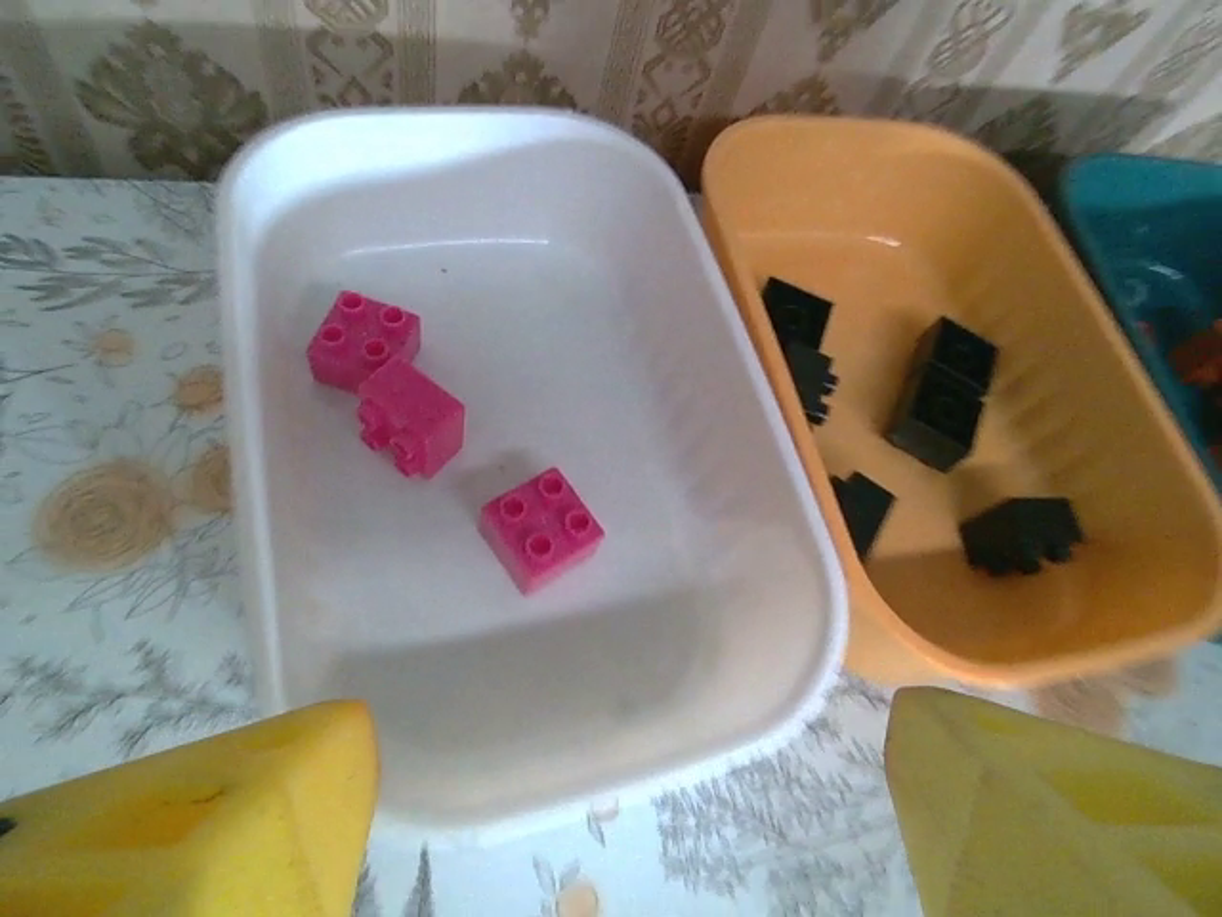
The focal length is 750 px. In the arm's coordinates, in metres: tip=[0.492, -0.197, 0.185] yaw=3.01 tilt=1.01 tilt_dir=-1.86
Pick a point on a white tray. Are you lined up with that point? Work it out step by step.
White tray: at (245, 421)
Going straight down, the gripper lands at: (532, 811)
Error right in the picture ≈ -0.085 m
Error up in the picture ≈ 0.097 m
Picture right, in the arm's axes = (cos(yaw), sin(yaw)) = (cos(3.01), sin(3.01)) = (-0.991, 0.131)
Picture up, in the arm's axes = (-sin(yaw), cos(yaw)) = (-0.131, -0.991)
Move = error right × picture right + error up × picture up = -0.085 × (-0.991, 0.131) + 0.097 × (-0.131, -0.991) = (0.072, -0.107) m
Target = tip + move = (0.492, -0.197) + (0.072, -0.107) = (0.564, -0.304) m
Length of the move = √(0.072² + (-0.107)²) = 0.129 m
Lined up (within 0.02 m)? 0.129 ≥ 0.02, so no
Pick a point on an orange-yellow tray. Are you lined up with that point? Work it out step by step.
Orange-yellow tray: at (1117, 449)
Going straight down, the gripper lands at: (532, 811)
Error right in the picture ≈ 0.235 m
Error up in the picture ≈ 0.137 m
Picture right, in the arm's axes = (cos(yaw), sin(yaw)) = (cos(3.01), sin(3.01)) = (-0.991, 0.131)
Picture up, in the arm's axes = (-sin(yaw), cos(yaw)) = (-0.131, -0.991)
Move = error right × picture right + error up × picture up = 0.235 × (-0.991, 0.131) + 0.137 × (-0.131, -0.991) = (-0.251, -0.105) m
Target = tip + move = (0.492, -0.197) + (-0.251, -0.105) = (0.241, -0.302) m
Length of the move = √((-0.251)² + (-0.105)²) = 0.272 m
Lined up (within 0.02 m)? 0.272 ≥ 0.02, so no
